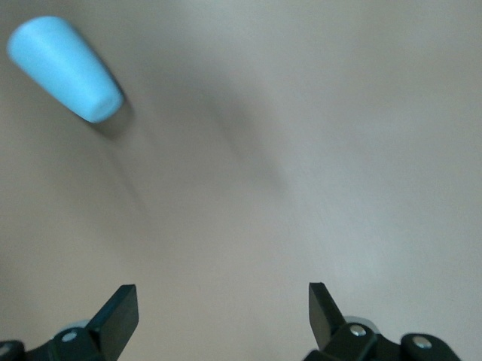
Tell me how wide the cup at (x=65, y=68) is. (in mm)

76

